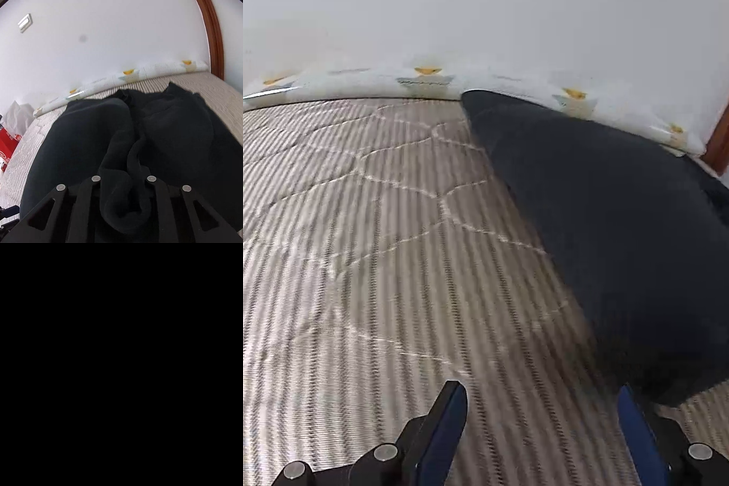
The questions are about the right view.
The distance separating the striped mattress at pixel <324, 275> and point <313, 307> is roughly 23 mm.
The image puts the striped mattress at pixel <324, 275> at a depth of 174 mm.
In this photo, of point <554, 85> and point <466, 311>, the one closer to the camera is point <466, 311>.
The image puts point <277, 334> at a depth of 140 mm.
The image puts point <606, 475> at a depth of 109 mm.
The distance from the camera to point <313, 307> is 157 mm.
